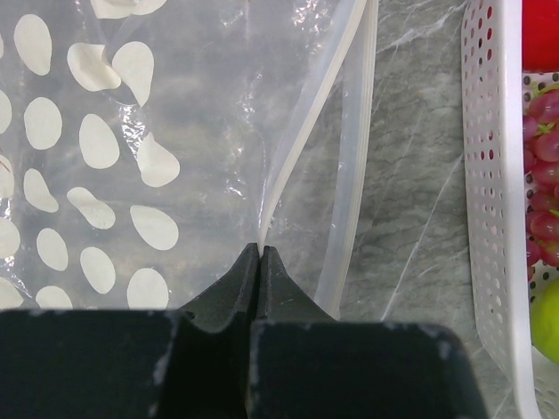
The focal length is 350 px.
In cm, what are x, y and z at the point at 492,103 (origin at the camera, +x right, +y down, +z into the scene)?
(11.9, -5.9, 19.4)

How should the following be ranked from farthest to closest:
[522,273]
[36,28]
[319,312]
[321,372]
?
[36,28] → [522,273] → [319,312] → [321,372]

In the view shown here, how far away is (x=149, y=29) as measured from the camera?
24.5 cm

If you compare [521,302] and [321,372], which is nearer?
[321,372]

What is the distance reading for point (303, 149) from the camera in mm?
257

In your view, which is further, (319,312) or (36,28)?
(36,28)

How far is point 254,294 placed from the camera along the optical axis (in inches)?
3.81

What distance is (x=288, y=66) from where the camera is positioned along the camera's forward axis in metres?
0.251

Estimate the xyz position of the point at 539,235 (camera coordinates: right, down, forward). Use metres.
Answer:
(0.176, 0.017, 0.234)

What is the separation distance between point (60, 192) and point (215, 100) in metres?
0.140

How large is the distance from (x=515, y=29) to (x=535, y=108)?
0.078 meters

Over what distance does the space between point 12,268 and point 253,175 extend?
0.696ft

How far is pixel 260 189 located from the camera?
258mm

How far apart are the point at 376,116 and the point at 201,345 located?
9.58 inches

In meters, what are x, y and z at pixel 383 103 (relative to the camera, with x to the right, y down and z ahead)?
(0.076, -0.078, 0.255)

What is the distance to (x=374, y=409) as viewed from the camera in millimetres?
28

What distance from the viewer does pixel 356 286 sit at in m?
0.270

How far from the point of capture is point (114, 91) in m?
0.250

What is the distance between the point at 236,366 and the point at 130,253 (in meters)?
0.235

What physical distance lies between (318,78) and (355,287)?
15.9cm

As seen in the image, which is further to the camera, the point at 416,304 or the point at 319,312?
the point at 416,304

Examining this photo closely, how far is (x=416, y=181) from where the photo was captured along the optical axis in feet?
0.860

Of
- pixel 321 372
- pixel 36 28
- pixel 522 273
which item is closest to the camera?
pixel 321 372
